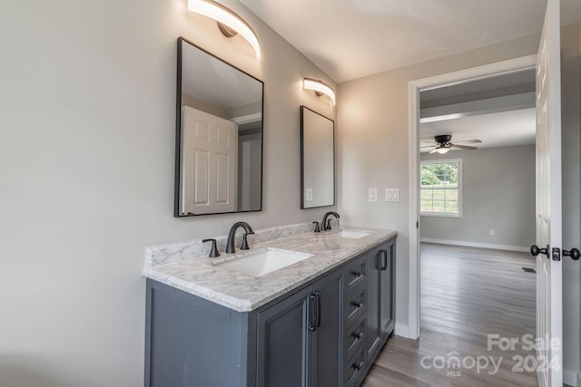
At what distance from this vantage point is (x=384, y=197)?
8.05 ft

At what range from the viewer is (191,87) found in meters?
1.33

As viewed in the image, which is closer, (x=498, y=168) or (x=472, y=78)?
(x=472, y=78)

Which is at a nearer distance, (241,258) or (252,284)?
(252,284)

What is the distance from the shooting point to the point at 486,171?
6066 millimetres

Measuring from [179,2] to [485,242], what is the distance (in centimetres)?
707

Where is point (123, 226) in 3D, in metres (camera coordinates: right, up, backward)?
(-0.68, -0.13, -1.10)

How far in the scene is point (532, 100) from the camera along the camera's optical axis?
2707mm

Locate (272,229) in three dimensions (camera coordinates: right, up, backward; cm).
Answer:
(-12, -24, -183)

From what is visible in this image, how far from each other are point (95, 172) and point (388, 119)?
2.20 meters

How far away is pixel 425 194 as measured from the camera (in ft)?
22.5

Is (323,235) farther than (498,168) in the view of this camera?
No

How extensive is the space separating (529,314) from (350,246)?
2.44m

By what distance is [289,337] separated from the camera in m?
1.03

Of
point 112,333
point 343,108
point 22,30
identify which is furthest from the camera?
point 343,108

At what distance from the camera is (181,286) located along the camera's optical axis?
40.0 inches

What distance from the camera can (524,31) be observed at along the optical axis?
1.86m

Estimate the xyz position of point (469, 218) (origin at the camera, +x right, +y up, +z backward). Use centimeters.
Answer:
(409, -58, -623)

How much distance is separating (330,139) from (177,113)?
159 centimetres

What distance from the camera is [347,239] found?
1.92 meters

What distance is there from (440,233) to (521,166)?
7.01 feet

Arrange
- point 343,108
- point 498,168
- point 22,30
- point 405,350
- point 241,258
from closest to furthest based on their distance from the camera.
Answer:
point 22,30
point 241,258
point 405,350
point 343,108
point 498,168

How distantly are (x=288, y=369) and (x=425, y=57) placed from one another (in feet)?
7.87
